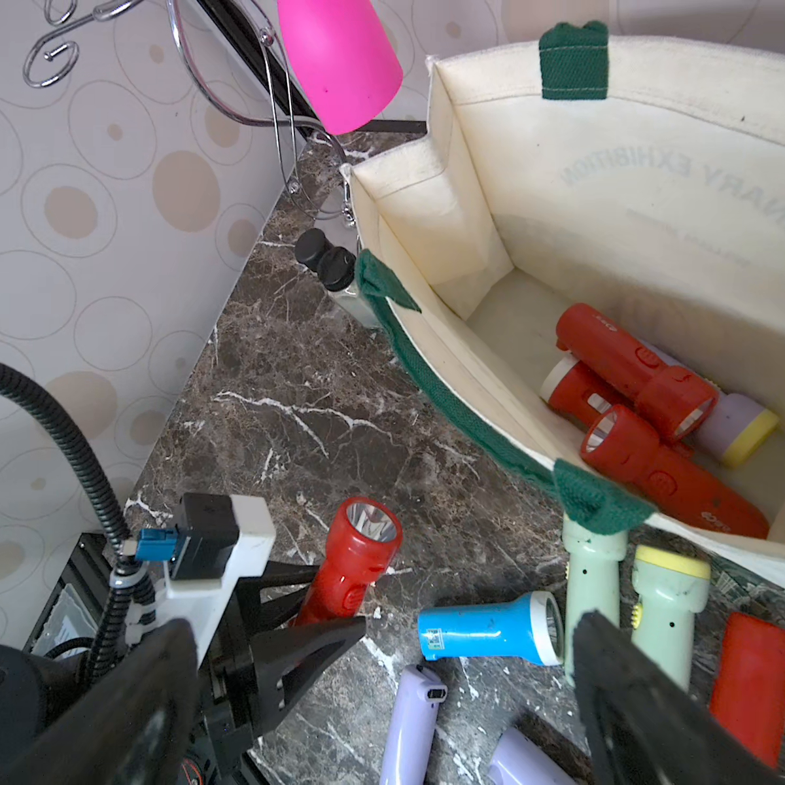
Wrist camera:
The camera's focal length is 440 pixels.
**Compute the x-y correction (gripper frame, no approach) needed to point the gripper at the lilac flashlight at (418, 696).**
right 0.027 metres; down 0.285 metres

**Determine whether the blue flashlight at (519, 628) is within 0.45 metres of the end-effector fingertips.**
yes

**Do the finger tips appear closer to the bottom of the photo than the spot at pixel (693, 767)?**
no

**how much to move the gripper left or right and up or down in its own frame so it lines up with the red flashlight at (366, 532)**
left 0.012 metres; down 0.105 metres

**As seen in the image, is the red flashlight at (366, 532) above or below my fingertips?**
above

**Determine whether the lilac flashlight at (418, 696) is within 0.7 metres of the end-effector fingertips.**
yes

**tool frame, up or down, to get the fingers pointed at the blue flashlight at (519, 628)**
down

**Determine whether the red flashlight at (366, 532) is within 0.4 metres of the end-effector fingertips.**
yes

